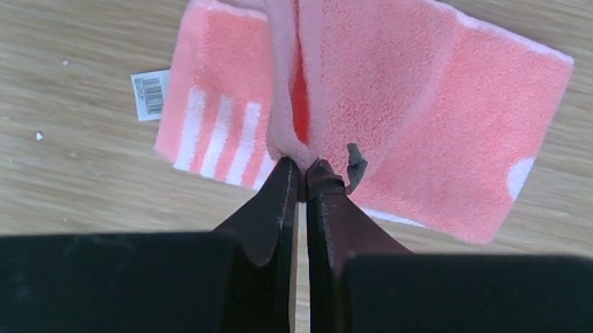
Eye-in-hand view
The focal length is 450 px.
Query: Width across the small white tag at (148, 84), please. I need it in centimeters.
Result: 2.0 centimeters
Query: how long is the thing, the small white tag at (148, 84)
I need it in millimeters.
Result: 30 millimeters
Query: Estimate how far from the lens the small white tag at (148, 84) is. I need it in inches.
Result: 11.3 inches
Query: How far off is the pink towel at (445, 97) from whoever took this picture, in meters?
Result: 0.281 meters
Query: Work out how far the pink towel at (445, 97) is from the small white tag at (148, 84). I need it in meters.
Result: 0.190 meters
